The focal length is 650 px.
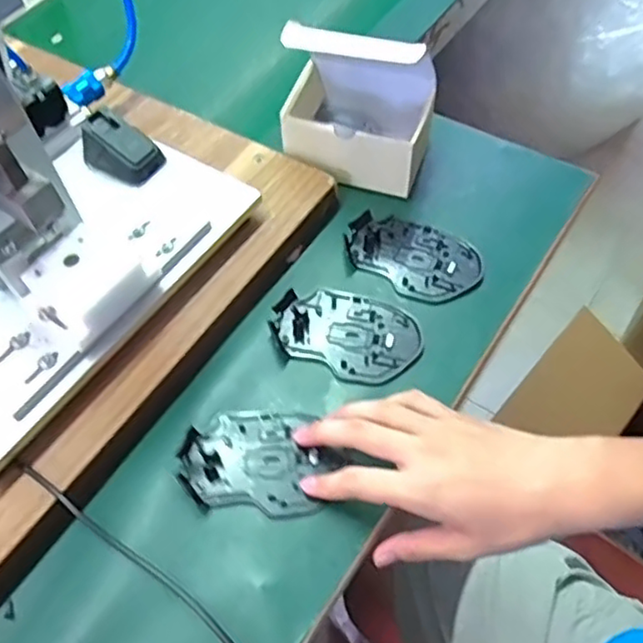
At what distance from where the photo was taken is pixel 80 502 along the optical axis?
17.06 inches

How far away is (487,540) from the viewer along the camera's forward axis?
1.290 ft

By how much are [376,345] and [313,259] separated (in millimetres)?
96

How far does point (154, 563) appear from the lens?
420 mm

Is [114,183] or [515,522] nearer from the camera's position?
[515,522]

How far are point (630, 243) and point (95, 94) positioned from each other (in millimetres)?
1304

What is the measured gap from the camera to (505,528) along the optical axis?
1.272 feet

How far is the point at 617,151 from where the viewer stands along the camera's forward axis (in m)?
1.491

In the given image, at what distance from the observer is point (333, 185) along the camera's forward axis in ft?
1.876

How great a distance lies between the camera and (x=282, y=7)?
114.8cm

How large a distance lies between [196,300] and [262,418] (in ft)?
0.354

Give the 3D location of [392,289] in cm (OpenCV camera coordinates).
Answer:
(5.9, -2.6, 53.7)

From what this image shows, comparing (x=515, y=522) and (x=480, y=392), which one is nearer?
(x=515, y=522)

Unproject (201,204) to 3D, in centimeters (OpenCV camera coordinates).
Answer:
(-9.7, -9.5, 52.7)

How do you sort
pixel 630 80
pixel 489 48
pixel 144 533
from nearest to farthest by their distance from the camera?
pixel 144 533
pixel 630 80
pixel 489 48

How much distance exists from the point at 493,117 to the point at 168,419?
3.741 ft

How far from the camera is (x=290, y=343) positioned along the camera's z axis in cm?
51.3

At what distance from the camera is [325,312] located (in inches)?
20.77

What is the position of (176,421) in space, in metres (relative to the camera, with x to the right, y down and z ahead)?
(-0.105, 0.073, 0.470)

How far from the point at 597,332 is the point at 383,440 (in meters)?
0.735

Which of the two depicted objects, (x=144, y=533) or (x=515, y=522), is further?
(x=144, y=533)

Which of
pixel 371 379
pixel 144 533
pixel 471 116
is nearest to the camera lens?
pixel 144 533

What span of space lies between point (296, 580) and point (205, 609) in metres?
0.060
